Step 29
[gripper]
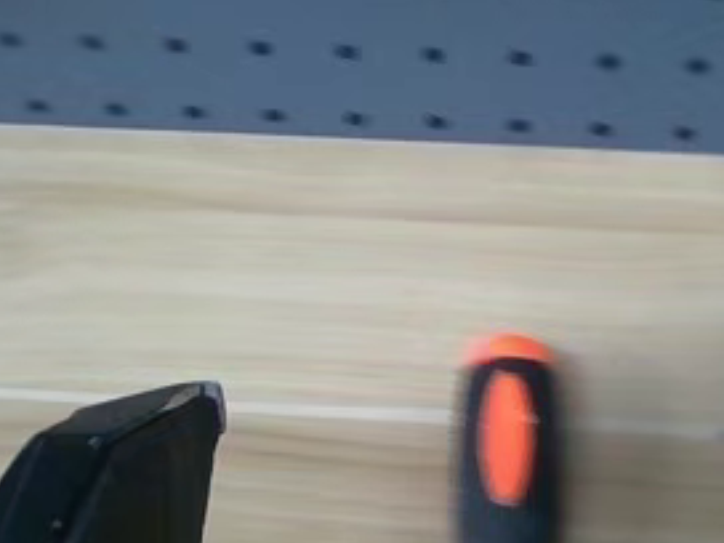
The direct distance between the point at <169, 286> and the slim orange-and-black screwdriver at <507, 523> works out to 0.12m.
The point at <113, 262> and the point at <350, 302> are 0.07m apart.
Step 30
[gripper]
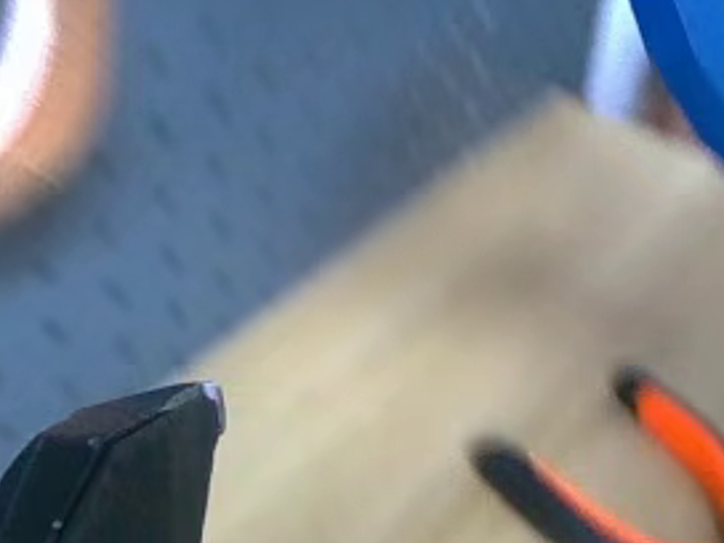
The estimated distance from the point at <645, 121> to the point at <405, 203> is 0.15m.
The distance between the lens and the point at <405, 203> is 0.48m.
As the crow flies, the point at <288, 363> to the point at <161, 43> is 0.13m.
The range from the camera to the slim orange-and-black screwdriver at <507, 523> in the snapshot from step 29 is 0.21m.
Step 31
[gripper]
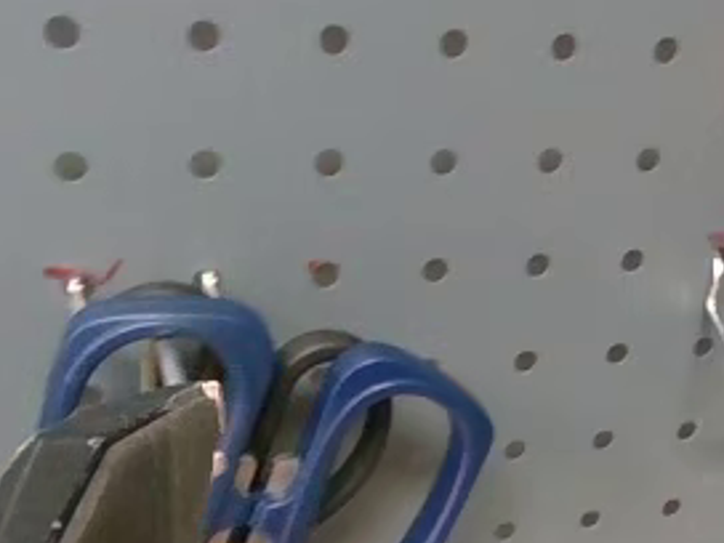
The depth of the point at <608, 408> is 0.26m.
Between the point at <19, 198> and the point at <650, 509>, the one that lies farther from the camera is the point at <650, 509>.
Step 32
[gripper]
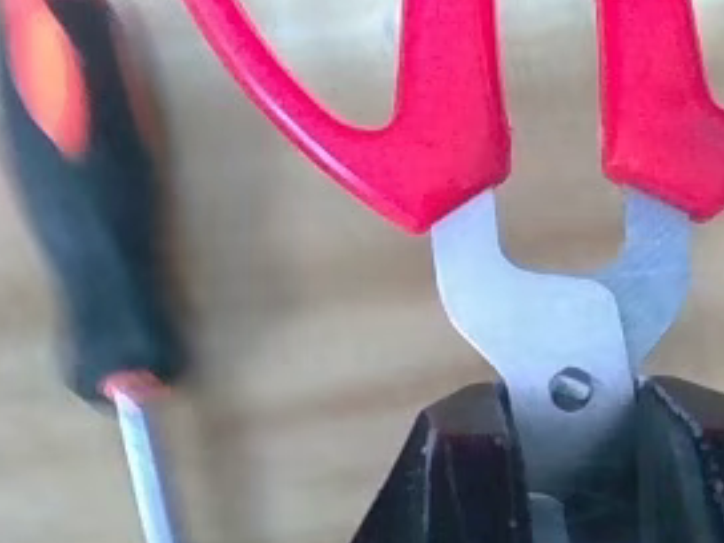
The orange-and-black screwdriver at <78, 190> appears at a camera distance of 0.17m.
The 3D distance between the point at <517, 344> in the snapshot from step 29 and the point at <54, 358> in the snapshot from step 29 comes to 0.12m.
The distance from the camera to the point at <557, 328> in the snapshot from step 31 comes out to 0.24m.
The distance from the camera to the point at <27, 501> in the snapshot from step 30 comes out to 0.08m.
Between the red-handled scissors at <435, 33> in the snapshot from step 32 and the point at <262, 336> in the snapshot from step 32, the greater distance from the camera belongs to the point at <262, 336> in the snapshot from step 32.
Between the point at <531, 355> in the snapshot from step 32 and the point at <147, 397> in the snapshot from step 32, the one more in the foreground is the point at <531, 355> in the snapshot from step 32.
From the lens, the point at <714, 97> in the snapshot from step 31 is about 0.23m away.
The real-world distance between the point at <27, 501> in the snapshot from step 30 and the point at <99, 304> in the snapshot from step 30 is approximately 0.27m.
